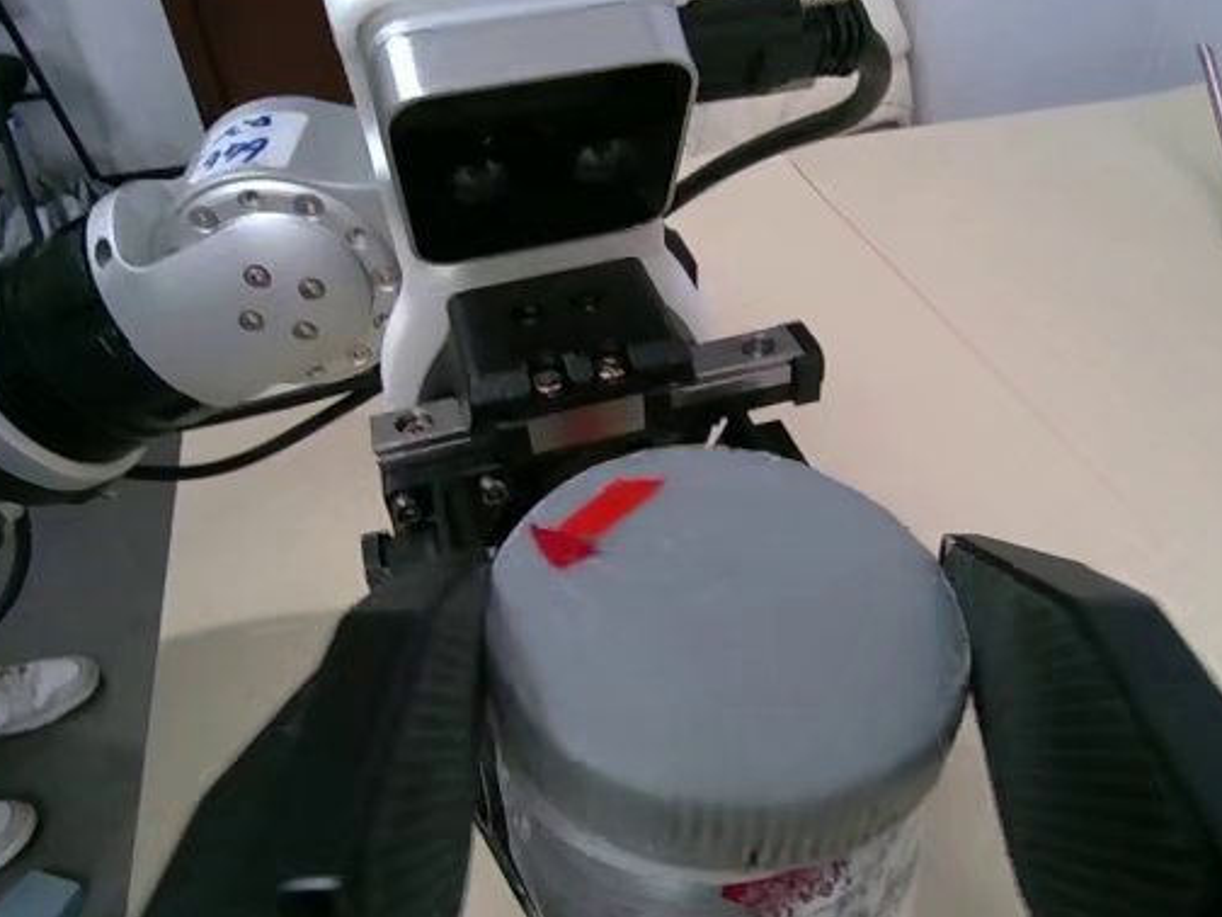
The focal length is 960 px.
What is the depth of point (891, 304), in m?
0.527
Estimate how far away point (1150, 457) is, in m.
0.432
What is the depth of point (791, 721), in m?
0.086
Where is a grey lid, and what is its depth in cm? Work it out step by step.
Pixel: (731, 690)
Edge pixels: (489, 636), (966, 684)
Size in the image = √((966 − 489)² + (684 − 636)²) = 479 px
Real size ≈ 4.7 cm
Distance from the camera = focal length × real size ÷ size in the image = 960 × 4.7 ÷ 479 = 9.4 cm
